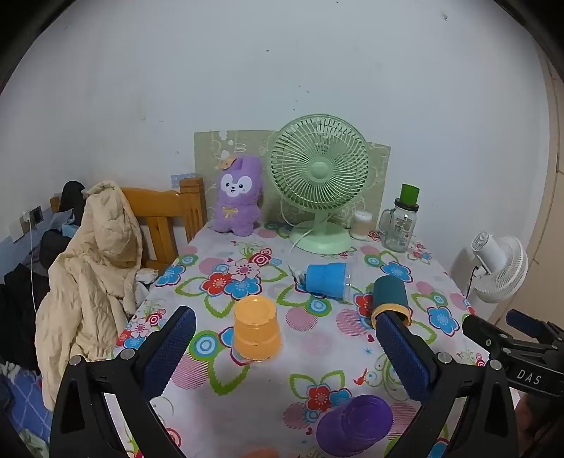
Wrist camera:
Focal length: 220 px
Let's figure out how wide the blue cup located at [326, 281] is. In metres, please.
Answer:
~0.07m
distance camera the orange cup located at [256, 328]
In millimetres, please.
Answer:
~246mm
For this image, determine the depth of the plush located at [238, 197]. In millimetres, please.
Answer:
~567mm
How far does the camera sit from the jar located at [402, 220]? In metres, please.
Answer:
~0.53m
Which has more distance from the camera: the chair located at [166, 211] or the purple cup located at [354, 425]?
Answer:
the chair
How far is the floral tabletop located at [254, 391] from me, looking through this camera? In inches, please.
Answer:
~9in
